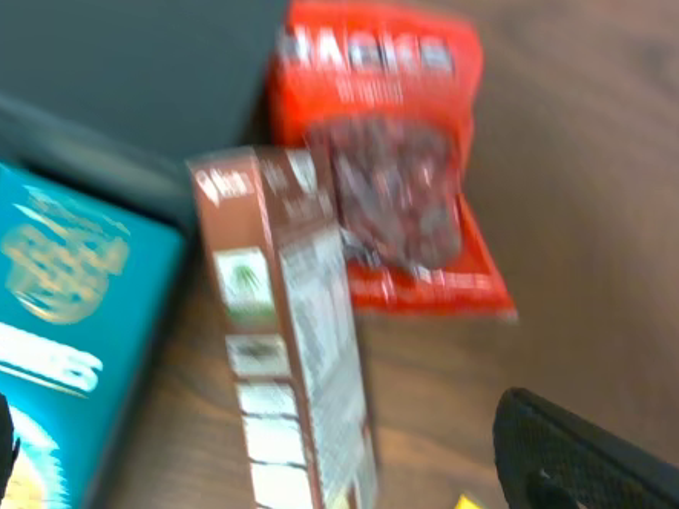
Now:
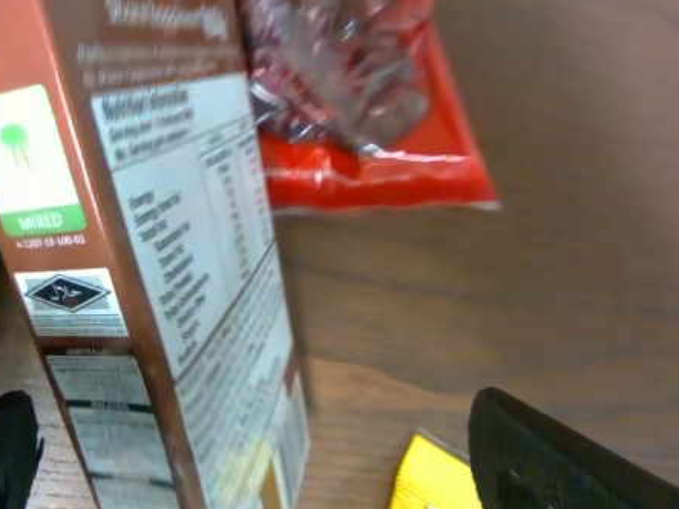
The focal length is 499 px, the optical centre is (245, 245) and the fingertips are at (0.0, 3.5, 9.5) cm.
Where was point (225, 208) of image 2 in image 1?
[331, 311]
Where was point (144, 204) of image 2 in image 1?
[296, 306]
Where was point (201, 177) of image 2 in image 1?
[321, 292]
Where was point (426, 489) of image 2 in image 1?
out of view
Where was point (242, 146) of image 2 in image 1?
[339, 274]
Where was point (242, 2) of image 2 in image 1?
[337, 184]
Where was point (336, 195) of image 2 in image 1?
[397, 304]
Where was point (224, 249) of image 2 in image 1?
[330, 335]
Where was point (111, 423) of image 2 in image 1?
[270, 423]
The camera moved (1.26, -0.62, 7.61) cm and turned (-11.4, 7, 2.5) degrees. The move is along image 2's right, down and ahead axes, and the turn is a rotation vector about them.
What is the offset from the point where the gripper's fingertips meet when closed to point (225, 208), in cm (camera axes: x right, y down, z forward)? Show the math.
Same point in image 1: (331, 311)
Lens distortion: small
With the camera's turn undone = (331, 311) rotated by (11.4, -7, -2.5) degrees = (269, 209)
Parallax in x = 269 - 225 = 44 px
Pixels from centre = 269 - 245 = 24 px
Depth = (focal length · move right - pixels from centre · move ahead) / parallax = (499 · 1.26 - 24 · 7.61) / 44 = (628.74 - 182.64) / 44 = 446.1 / 44 = 10.1 cm
Right of the camera = (x - centre x) · depth / focal length = (225 - 245) · 10.1 / 499 = -0.4 cm
Down from the camera = (y - centre y) · depth / focal length = (208 - 245) · 10.1 / 499 = -0.7 cm
From the fingertips = (right, down, depth) - fingertips = (-0.4, -0.7, 10.1) - (0.0, 3.5, 9.5) = (-0.4, -4.2, 0.6) cm
Between the fingers? no
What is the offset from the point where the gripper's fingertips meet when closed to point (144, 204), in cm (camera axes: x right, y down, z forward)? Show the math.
Same point in image 1: (296, 306)
Lens distortion: small
With the camera's turn undone = (296, 306) rotated by (11.4, -7, -2.5) degrees = (235, 205)
Parallax in x = 235 - 144 = 91 px
Pixels from centre = 235 - 245 = -10 px
Depth = (focal length · move right - pixels from centre · move ahead) / parallax = (499 · 1.26 - (-10) · 7.61) / 91 = (628.74 - (-76.1)) / 91 = 704.84 / 91 = 7.7 cm
Right of the camera = (x - centre x) · depth / focal length = (144 - 245) · 7.7 / 499 = -1.6 cm
Down from the camera = (y - centre y) · depth / focal length = (204 - 245) · 7.7 / 499 = -0.6 cm
From the fingertips = (right, down, depth) - fingertips = (-1.6, -0.6, 7.7) - (0.0, 3.5, 9.5) = (-1.6, -4.1, -1.8) cm
Between the fingers? no
